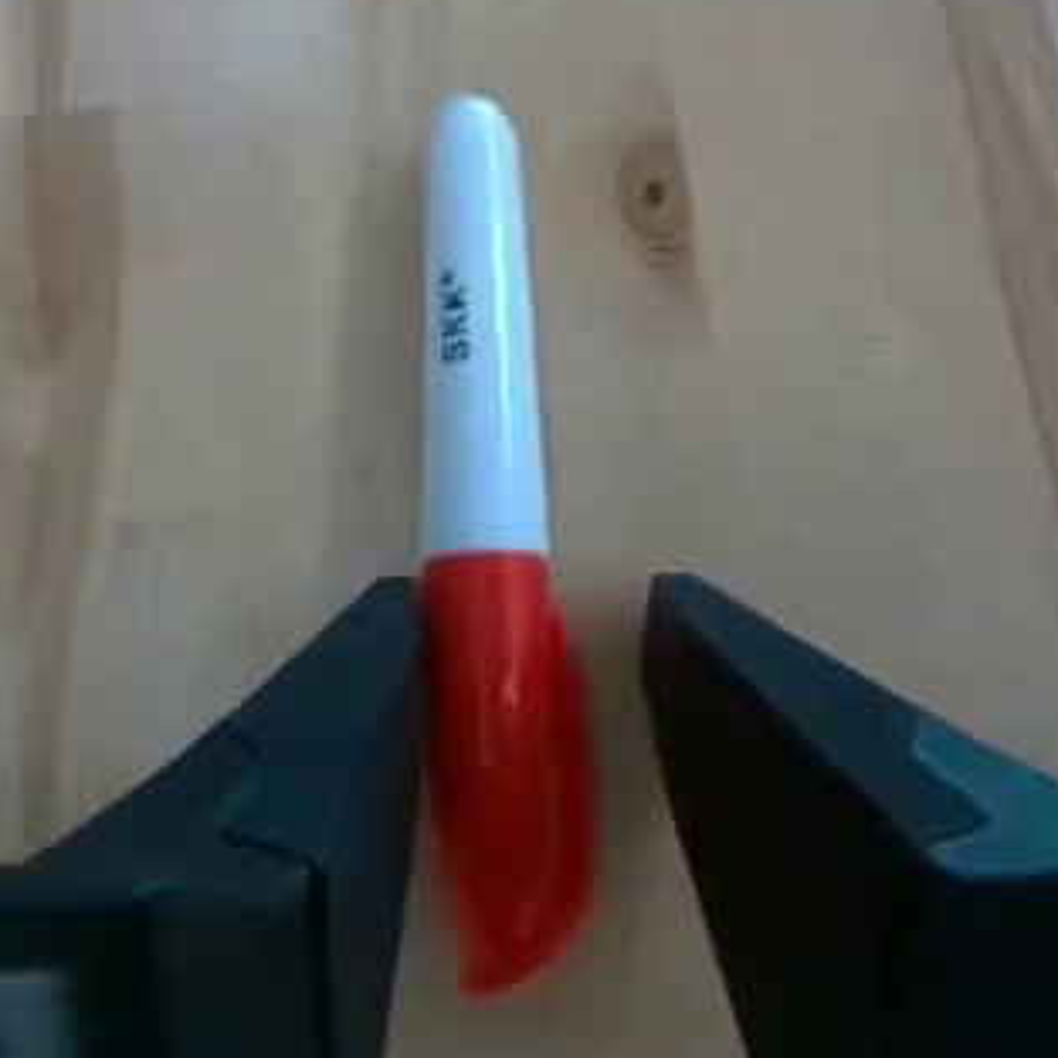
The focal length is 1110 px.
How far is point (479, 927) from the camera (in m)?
0.087
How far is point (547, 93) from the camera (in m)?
0.114
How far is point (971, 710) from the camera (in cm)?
9.8
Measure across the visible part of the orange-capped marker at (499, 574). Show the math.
Real span ~ 7.9 cm
Edges: (471, 95), (523, 979)
Span in pixels = sqrt((523 - 471)**2 + (979 - 95)**2) = 886 px
